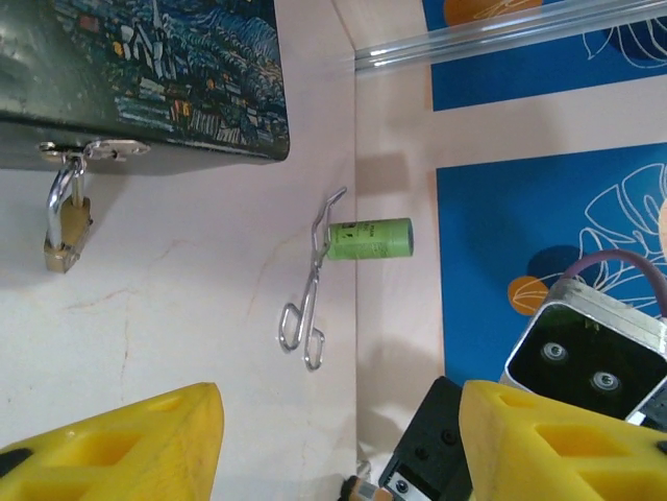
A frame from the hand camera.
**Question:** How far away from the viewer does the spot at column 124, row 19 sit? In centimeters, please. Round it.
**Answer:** 13 cm

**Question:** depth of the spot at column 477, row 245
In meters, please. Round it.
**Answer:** 0.68 m

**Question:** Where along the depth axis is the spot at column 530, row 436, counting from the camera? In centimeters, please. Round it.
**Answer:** 7 cm

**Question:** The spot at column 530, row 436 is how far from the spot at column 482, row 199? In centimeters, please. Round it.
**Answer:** 68 cm

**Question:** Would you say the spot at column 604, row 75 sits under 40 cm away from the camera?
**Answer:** no

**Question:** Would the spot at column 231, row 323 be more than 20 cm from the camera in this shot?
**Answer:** yes

